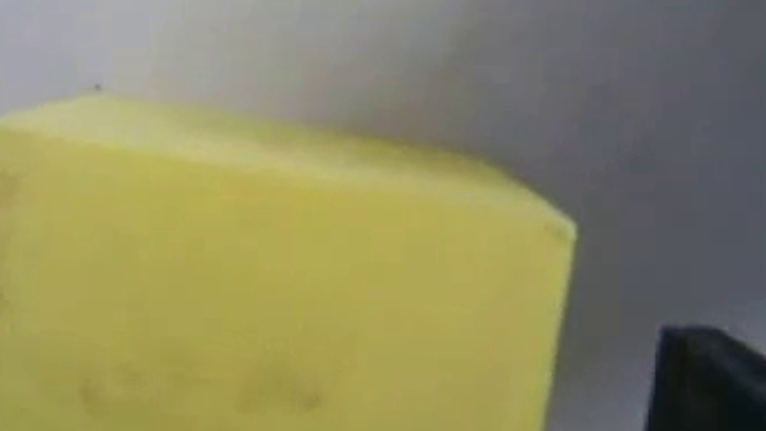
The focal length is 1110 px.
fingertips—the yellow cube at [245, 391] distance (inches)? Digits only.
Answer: 0.5
